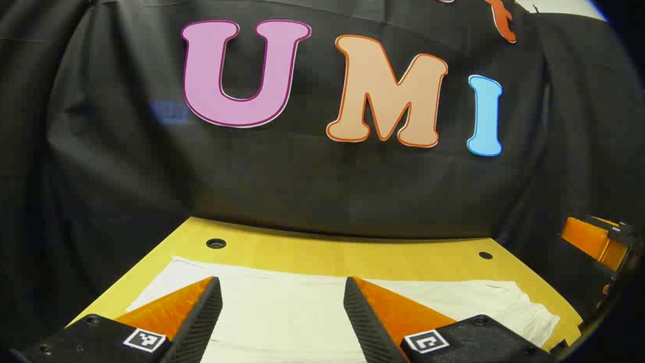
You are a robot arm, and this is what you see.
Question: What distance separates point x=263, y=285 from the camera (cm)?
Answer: It's about 38.5 centimeters away.

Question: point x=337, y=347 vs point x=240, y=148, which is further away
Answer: That's point x=240, y=148.

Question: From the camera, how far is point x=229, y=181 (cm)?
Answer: Maybe 54.6 centimeters.

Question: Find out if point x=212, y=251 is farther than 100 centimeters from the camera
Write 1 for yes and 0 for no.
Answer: 0

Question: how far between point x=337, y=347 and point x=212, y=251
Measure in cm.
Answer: About 32.5 centimeters apart.

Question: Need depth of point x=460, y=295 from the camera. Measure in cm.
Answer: 40.2 centimeters, roughly.

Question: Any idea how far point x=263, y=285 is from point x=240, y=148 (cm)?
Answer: Just about 33.0 centimeters.

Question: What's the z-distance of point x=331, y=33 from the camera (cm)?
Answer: About 46.1 centimeters.

